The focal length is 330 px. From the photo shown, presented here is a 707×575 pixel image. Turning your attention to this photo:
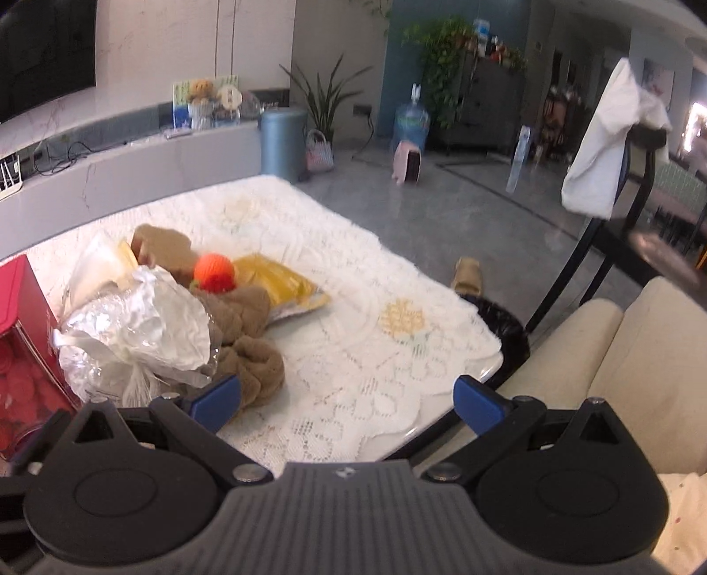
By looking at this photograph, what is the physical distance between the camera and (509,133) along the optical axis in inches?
113.01

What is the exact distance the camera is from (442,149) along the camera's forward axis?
2.550 metres

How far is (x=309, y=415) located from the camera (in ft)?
0.822

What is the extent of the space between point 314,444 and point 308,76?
2.202m

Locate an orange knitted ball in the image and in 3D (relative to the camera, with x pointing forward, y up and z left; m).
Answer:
(214, 271), at (0.308, 0.026, 0.131)

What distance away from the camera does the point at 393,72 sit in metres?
2.092

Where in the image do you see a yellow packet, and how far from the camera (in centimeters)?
[274,278], 32.6 centimeters

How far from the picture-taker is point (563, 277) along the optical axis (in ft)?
2.553

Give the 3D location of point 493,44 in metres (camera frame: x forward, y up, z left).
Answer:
(2.164, 2.325, -1.339)

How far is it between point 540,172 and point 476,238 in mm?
2204

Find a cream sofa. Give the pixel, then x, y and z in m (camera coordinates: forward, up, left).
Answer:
[618,354], at (0.320, -0.073, -0.353)

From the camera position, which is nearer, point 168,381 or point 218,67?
point 168,381

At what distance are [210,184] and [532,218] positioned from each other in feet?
6.086

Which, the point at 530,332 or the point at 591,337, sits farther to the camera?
the point at 530,332

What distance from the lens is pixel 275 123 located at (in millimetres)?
1472

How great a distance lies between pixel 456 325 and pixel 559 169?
4.097 metres

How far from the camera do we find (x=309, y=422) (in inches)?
9.66

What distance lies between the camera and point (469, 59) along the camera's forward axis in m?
2.027

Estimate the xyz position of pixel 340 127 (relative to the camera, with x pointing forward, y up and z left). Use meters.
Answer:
(2.180, 1.233, 0.057)

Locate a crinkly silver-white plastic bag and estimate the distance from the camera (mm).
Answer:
(132, 327), 157 mm

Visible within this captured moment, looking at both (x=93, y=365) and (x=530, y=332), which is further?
(x=530, y=332)

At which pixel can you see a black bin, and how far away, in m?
[503,318], 0.641 m

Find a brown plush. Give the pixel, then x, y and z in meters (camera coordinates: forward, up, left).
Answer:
(247,349), at (0.235, -0.038, 0.074)
